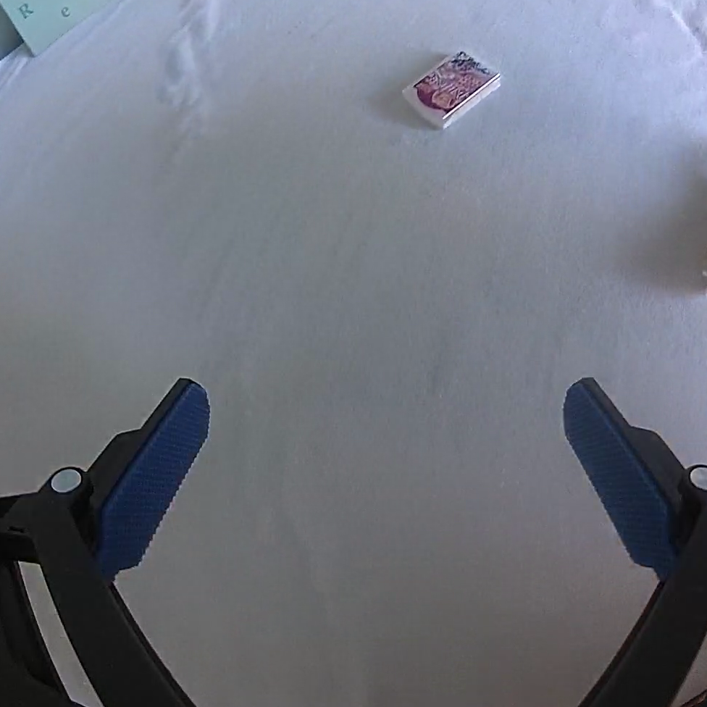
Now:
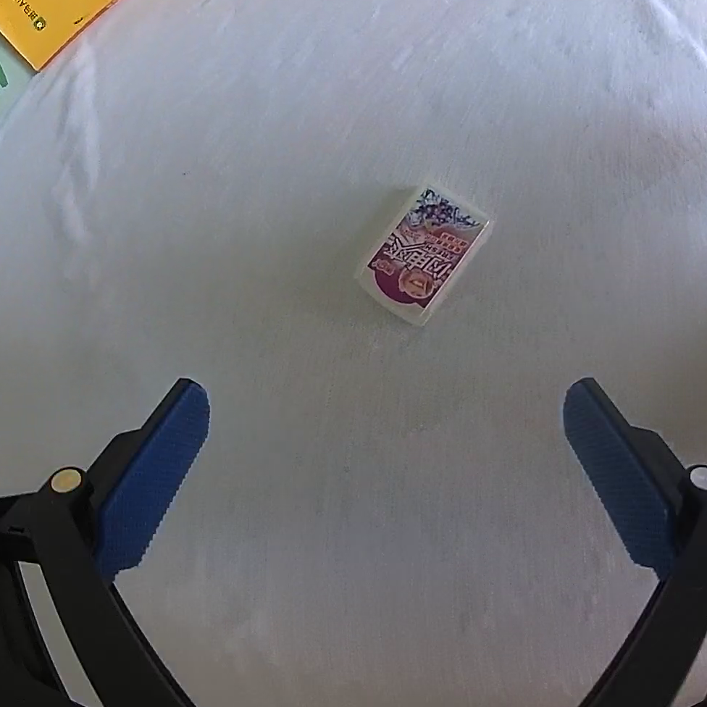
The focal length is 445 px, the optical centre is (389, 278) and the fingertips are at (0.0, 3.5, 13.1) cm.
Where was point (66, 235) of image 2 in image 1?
[176, 67]
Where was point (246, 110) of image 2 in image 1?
[344, 1]
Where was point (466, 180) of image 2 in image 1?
[488, 52]
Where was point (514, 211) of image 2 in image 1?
[518, 77]
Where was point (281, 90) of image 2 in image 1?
out of view
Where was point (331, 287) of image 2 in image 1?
[383, 96]
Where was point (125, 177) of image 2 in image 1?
[239, 33]
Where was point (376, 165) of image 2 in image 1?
[428, 39]
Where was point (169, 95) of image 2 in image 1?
out of view
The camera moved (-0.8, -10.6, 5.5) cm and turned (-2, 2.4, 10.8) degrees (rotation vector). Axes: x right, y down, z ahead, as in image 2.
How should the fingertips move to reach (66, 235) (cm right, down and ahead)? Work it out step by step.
Match in image 1: (176, 67)
Lens distortion: too large to triangulate
Estimated depth ~ 19.8 cm
Right of the camera ~ -17.9 cm
Down from the camera ~ -2.4 cm
From the fingertips = (right, down, depth) - fingertips = (-17.9, -2.4, 19.8) - (0.0, 3.5, 13.1) = (-17.9, -5.9, 6.7) cm
Would closing now pinch that exact spot? no
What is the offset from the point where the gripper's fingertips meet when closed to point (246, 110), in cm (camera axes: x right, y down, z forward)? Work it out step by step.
Match in image 1: (344, 1)
Lens distortion: too large to triangulate
Estimated depth ~ 19.0 cm
Right of the camera ~ -6.7 cm
Down from the camera ~ -7.9 cm
From the fingertips = (right, down, depth) - fingertips = (-6.7, -7.9, 19.0) - (0.0, 3.5, 13.1) = (-6.7, -11.4, 5.9) cm
Would closing now pinch that exact spot? no
